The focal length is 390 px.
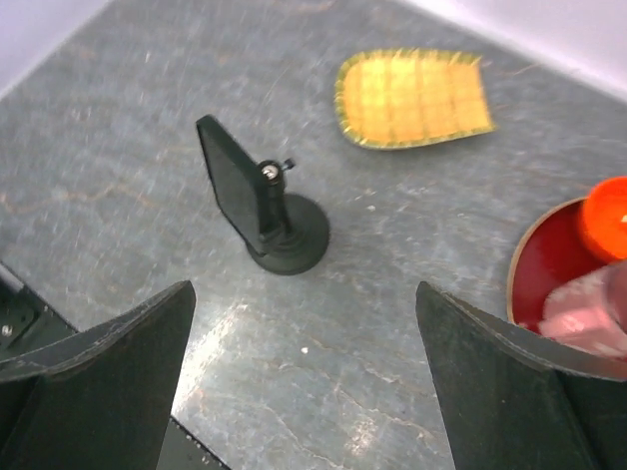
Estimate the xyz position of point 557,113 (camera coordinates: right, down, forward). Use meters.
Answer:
(0.353, -0.176, 0.562)

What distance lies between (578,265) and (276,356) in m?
0.386

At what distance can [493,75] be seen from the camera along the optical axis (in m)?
0.590

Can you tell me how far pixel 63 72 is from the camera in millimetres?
637

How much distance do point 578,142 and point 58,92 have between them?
79.6 cm

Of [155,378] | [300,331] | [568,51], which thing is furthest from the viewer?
[568,51]

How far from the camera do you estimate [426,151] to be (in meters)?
0.550

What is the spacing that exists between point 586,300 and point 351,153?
0.329 m

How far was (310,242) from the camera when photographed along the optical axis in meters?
0.494

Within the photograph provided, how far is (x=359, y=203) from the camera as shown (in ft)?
1.733

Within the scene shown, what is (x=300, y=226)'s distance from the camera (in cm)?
50.2

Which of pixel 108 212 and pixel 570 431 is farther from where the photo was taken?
pixel 108 212

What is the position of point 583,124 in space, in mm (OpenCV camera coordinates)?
(385, -158, 554)

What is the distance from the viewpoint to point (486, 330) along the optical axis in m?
0.094

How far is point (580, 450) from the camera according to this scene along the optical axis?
2.47 inches

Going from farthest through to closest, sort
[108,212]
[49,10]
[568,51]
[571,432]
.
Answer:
[49,10] → [568,51] → [108,212] → [571,432]

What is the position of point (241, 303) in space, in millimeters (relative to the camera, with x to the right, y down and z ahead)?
(-91, 86, 489)

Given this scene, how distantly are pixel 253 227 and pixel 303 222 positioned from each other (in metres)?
0.181

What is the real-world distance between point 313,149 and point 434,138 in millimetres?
166

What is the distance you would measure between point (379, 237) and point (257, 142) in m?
0.227

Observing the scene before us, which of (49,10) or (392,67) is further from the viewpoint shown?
(49,10)

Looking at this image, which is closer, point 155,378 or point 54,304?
point 155,378

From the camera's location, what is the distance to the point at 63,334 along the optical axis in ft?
1.588
